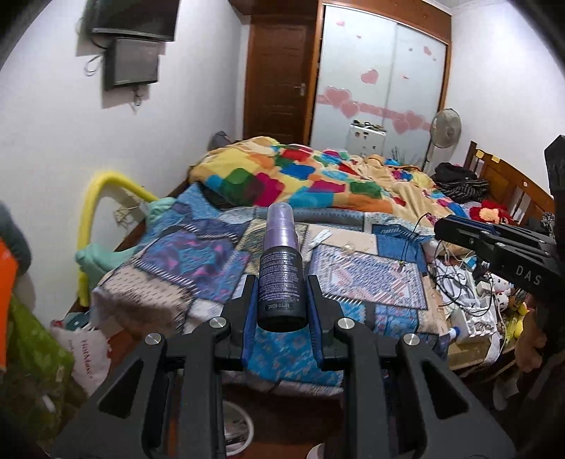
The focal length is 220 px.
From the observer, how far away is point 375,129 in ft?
5.639

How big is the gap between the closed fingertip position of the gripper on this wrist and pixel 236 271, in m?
0.390

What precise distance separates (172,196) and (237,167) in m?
0.999

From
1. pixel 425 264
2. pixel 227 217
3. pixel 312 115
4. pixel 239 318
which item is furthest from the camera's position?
pixel 312 115

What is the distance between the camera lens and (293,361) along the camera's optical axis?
38.0 cm

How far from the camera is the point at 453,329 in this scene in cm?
43.1

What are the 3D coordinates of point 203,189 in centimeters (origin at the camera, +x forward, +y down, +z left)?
(84.6, -16.0, 33.0)

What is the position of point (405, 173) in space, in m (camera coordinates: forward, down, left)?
(1.273, -0.370, -0.828)

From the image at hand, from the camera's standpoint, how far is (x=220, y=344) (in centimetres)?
6.8

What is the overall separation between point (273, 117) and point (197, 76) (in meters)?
1.348

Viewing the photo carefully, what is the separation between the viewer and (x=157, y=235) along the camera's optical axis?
21.36 inches

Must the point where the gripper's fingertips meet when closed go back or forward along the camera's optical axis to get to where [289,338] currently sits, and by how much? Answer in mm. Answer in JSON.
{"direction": "forward", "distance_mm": 261}

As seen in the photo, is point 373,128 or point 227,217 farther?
point 373,128

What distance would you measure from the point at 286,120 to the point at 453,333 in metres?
2.849

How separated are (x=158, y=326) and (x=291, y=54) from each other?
117.29 inches

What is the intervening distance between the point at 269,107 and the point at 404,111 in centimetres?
169.8

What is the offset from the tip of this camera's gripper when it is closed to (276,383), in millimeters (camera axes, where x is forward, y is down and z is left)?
(233, 288, 14)

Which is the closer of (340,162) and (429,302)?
(429,302)

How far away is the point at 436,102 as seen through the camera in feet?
5.503

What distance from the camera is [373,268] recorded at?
53.0cm

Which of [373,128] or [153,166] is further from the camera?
[373,128]

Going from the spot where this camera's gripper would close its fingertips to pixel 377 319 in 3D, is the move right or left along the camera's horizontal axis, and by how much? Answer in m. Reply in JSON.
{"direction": "right", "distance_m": 0.203}

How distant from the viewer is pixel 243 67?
225.2 cm

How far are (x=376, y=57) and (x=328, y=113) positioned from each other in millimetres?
858

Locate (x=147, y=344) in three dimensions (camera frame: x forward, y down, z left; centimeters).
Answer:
(5.8, 4.1, 4.8)

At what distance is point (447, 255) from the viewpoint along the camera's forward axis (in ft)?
2.291

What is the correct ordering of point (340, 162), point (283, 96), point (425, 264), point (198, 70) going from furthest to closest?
1. point (283, 96)
2. point (198, 70)
3. point (340, 162)
4. point (425, 264)
